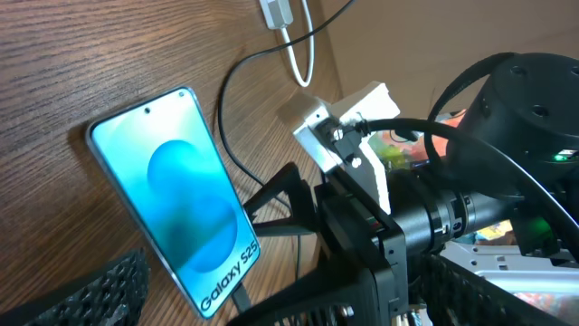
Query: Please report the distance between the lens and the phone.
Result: 16.8 cm
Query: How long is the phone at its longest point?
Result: 14.2 cm
